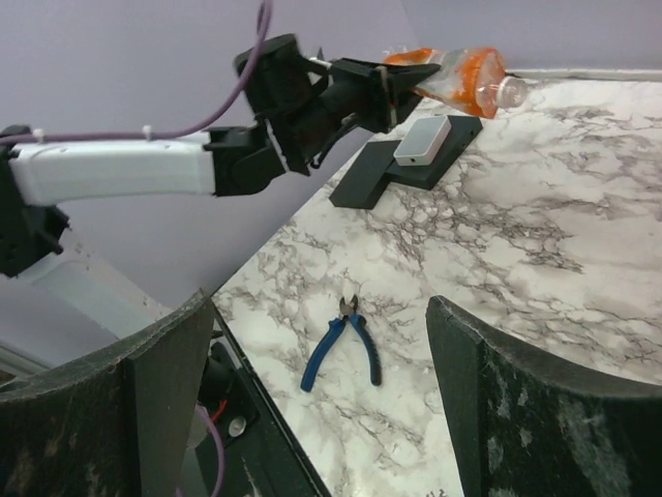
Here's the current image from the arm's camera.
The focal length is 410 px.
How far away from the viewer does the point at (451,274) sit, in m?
0.553m

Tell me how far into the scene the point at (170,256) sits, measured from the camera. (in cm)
82.3cm

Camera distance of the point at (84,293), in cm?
45.1cm

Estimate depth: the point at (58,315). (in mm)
754mm

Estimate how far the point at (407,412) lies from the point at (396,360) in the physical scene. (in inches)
2.7in

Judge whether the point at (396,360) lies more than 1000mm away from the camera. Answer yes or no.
No

